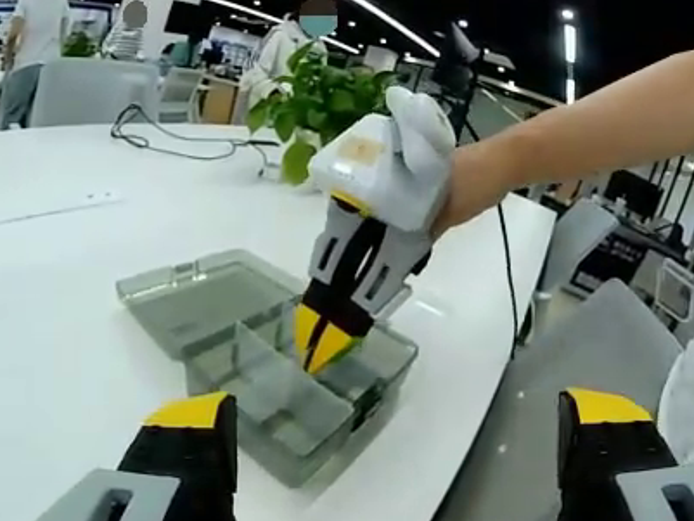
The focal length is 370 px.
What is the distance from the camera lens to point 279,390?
26.6 cm

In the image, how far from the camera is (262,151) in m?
1.00

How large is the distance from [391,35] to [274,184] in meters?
5.73

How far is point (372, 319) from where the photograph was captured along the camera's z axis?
0.827ft

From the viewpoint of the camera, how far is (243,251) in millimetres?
411

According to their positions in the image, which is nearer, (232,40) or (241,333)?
(241,333)

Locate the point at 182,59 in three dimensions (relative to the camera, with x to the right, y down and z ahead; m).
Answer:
(-1.816, -2.060, 3.162)

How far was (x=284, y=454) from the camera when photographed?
0.612ft

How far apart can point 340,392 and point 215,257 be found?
0.649 feet

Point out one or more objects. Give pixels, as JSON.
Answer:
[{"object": "box", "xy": [291, 447]}]

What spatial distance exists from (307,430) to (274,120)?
63.3cm

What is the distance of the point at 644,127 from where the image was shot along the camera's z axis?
0.19 meters

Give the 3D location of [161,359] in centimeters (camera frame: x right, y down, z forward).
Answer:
(-15.8, 8.4, 27.3)

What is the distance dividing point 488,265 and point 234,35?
5814 millimetres

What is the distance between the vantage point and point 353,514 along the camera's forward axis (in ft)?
0.65

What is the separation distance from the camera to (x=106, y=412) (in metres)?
0.21

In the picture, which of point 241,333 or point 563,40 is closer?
point 241,333

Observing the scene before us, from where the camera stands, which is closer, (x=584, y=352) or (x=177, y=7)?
(x=584, y=352)
